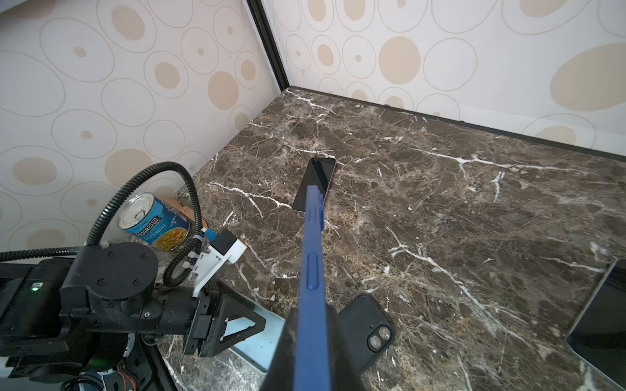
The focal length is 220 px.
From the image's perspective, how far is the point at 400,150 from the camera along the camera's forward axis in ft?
1.640

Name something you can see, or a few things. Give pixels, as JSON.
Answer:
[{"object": "blue phone", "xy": [260, 331]}]

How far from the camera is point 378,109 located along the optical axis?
598mm

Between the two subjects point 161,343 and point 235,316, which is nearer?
point 235,316

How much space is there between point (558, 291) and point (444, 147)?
0.286 meters

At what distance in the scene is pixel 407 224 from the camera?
40.0cm

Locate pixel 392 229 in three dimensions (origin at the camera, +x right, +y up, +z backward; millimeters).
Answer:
(146, -62, -402)

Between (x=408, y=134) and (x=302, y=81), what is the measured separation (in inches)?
17.58

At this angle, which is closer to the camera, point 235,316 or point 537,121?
point 235,316

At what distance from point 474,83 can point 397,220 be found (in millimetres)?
328

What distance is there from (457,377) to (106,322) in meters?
0.421

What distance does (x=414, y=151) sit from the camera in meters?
0.489

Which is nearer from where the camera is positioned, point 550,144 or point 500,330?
point 500,330

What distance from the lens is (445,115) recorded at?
544 mm

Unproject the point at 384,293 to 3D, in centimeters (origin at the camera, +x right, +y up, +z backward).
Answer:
(11.4, -14.9, -34.9)

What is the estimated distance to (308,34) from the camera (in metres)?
0.634

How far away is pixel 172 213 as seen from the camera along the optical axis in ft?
1.618

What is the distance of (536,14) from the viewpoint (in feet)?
1.135
